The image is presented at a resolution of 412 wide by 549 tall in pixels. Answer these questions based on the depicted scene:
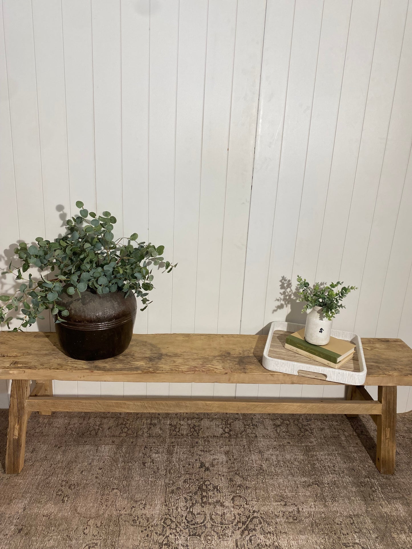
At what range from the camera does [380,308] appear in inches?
82.4

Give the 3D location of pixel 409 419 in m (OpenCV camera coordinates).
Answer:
(1.15, 0.82, 2.20)

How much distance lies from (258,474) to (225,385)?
1.67ft

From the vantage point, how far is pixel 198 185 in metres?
1.87

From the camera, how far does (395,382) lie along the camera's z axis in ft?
5.63

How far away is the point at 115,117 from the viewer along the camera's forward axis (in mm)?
1779

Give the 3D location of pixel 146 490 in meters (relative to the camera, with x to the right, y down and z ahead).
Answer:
(-0.25, 0.92, 1.66)

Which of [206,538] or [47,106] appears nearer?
[206,538]

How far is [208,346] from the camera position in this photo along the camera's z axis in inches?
74.7

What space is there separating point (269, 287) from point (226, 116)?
0.86 metres

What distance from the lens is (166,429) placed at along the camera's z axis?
205 cm

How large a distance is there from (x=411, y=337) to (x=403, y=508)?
2.86 feet

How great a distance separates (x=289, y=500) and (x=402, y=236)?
1.36 m

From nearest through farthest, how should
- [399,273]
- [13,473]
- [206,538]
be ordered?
[206,538]
[13,473]
[399,273]

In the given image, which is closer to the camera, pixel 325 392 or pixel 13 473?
pixel 13 473

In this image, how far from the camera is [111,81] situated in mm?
1741

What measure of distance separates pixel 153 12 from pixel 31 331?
63.5 inches

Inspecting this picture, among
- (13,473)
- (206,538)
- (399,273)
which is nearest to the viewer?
(206,538)

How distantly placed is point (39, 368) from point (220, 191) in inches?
44.7

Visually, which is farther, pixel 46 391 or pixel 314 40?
pixel 46 391

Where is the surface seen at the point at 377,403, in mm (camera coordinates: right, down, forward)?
(794, 600, 1806)

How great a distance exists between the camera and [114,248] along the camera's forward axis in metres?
1.73

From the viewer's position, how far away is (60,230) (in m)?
1.92
